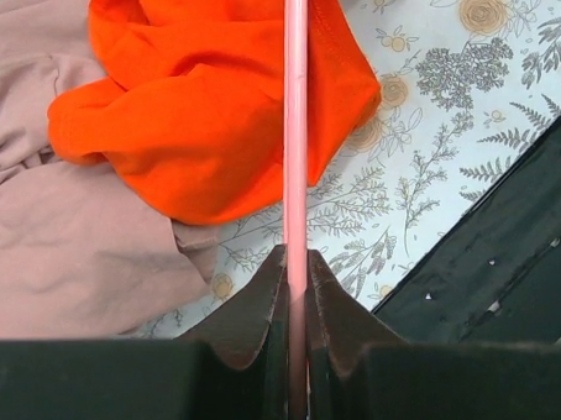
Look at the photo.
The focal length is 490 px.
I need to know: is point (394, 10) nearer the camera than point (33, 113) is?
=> no
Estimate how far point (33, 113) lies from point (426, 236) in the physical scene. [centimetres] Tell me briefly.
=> It's about 30.4 centimeters.
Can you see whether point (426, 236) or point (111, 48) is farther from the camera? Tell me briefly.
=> Looks like point (426, 236).
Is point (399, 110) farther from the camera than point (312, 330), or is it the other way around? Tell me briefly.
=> Point (399, 110) sits farther back.
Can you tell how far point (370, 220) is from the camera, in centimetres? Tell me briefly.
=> Its depth is about 39.9 centimeters.
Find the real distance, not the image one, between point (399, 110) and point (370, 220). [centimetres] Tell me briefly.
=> About 9.6 centimeters, straight-line.
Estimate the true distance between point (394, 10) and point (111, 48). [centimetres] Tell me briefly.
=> Close to 23.7 centimeters.
